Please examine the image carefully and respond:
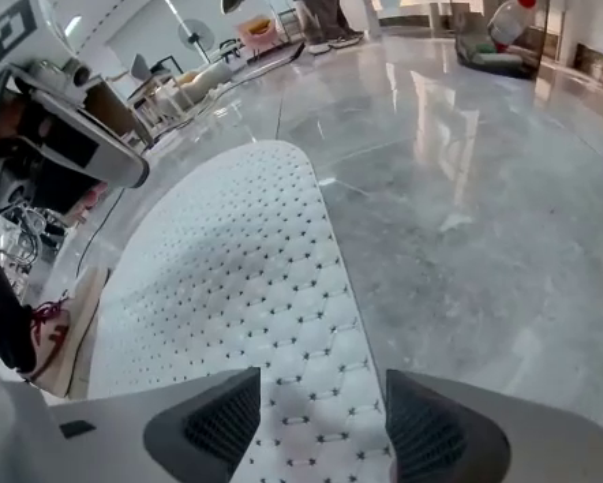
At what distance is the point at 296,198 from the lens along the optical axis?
7.74 inches

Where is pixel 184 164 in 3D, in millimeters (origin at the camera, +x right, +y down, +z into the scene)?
(-276, -186, 457)

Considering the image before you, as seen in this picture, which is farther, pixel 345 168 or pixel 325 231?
pixel 345 168

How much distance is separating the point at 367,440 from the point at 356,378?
32 mm

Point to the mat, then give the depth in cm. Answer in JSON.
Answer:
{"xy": [232, 273], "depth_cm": 17.1}

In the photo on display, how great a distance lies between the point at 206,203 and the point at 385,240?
0.235 metres

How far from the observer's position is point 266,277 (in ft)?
0.505

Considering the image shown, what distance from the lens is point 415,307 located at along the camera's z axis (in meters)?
0.100

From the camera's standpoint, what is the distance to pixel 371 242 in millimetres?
137

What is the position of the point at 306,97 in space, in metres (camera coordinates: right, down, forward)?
(0.004, -0.305, 0.399)

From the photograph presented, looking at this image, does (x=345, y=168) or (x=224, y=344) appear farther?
(x=345, y=168)

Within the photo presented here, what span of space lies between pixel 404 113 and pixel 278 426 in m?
0.334

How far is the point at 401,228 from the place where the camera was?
133 millimetres

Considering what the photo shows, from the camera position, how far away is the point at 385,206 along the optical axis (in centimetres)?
15.0

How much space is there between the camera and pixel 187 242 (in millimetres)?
234

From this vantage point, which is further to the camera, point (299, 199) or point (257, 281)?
point (299, 199)

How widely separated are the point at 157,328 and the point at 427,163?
29.9 centimetres

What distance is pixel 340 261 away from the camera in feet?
0.449
